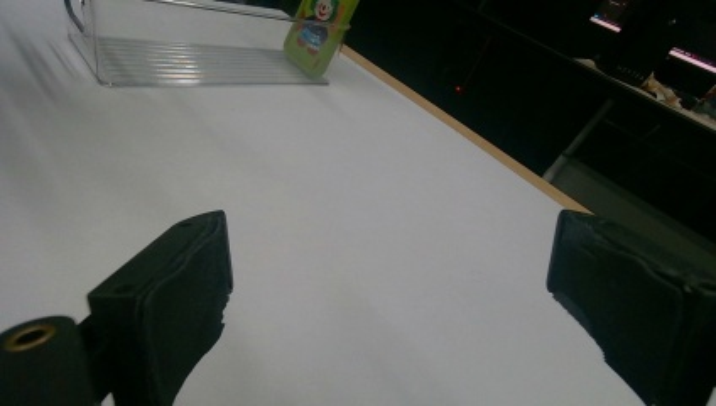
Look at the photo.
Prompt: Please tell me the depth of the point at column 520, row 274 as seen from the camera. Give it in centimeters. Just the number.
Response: 29.7

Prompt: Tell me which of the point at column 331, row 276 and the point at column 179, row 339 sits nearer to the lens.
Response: point at column 179, row 339

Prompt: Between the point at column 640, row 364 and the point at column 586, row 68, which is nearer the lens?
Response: point at column 640, row 364

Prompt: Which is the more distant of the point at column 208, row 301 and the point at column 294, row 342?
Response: point at column 294, row 342

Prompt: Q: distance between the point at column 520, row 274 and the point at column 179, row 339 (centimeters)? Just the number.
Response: 28.4

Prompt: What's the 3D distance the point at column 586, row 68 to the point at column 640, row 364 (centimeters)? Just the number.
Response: 119.0

